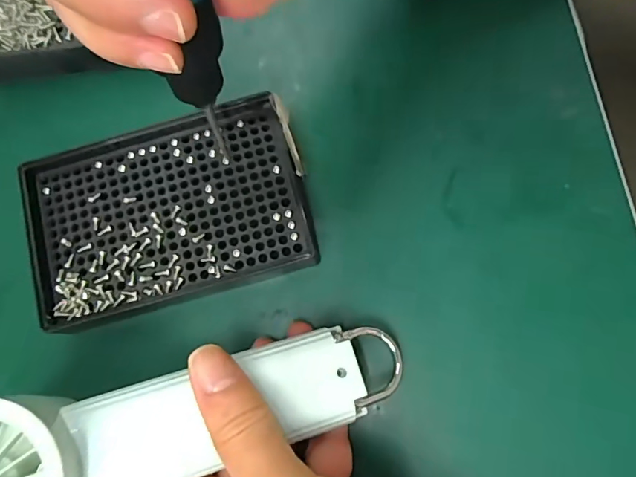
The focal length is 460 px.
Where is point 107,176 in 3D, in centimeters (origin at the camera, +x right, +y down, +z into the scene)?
(-11.0, -3.2, 24.0)

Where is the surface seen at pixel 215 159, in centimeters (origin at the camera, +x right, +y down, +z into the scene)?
(-5.2, -4.1, 23.7)

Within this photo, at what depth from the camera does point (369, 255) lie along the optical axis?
24.0 cm

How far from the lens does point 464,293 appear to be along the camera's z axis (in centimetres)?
23.8

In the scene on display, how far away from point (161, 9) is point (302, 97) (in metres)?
0.135

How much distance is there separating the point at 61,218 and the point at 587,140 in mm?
274

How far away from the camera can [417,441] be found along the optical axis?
0.733ft

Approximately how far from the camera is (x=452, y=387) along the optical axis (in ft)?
0.758

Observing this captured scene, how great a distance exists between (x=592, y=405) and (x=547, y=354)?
1.20 inches

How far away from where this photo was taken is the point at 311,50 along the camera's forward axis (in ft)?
0.829

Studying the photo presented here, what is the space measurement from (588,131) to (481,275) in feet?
0.303

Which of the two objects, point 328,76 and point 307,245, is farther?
point 328,76

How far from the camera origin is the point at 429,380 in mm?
232

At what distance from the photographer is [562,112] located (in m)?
0.243

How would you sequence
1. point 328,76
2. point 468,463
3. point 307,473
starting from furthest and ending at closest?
point 328,76
point 468,463
point 307,473

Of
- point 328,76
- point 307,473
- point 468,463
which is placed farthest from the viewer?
point 328,76

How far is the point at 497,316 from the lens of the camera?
9.28 inches

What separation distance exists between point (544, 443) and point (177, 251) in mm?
202

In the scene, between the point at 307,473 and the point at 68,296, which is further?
the point at 68,296

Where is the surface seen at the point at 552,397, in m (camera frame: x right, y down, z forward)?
(0.116, 0.079, 0.228)

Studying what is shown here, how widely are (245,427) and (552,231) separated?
0.176 metres

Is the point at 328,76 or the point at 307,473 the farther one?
the point at 328,76

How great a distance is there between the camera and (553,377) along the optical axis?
23.0 centimetres
